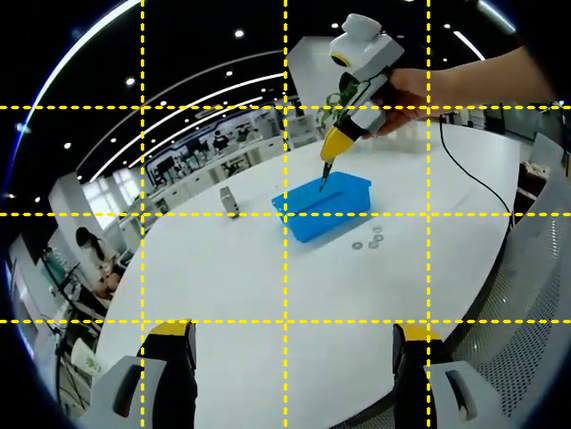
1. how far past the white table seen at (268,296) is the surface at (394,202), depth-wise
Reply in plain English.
With the white table seen at (268,296) set to zero depth, the surface at (394,202) sits at 8.8 cm.
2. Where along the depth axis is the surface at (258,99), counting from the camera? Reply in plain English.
The camera is separated from the surface at (258,99) by 426.5 cm.
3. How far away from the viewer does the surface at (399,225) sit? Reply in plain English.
The distance between the camera and the surface at (399,225) comes out to 27.9 cm.
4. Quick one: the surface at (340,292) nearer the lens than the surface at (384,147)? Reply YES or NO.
YES.
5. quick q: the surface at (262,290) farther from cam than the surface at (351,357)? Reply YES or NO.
YES.
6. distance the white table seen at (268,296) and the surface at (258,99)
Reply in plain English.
The vector from the white table seen at (268,296) to the surface at (258,99) has a length of 565.2 cm.
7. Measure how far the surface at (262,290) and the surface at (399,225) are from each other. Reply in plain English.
The actual distance between the surface at (262,290) and the surface at (399,225) is close to 23.8 cm.
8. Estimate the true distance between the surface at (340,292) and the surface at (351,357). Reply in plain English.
Measured point to point, the surface at (340,292) and the surface at (351,357) are 8.4 cm apart.
